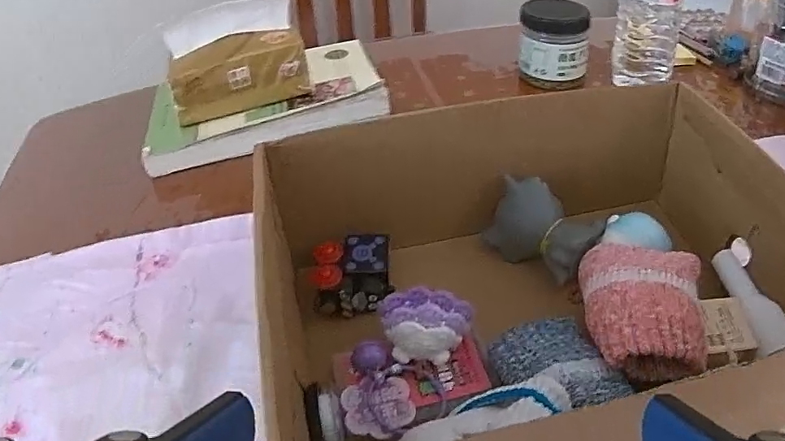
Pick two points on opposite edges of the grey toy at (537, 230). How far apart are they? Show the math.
True span ≈ 4.9 cm
Opposite edges: (517, 262), (557, 199)
Apparent span = √((557 − 517)² + (262 − 199)²) = 75 px
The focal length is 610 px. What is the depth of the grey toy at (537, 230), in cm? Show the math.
Distance = focal length × true span ÷ apparent span = 610 × 4.9 ÷ 75 = 39.9 cm
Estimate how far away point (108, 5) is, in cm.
110.7
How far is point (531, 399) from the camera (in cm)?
26.5
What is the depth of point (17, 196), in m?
0.494
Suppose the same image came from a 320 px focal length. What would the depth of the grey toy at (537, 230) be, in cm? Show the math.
Distance = focal length × true span ÷ apparent span = 320 × 4.9 ÷ 75 = 20.9 cm
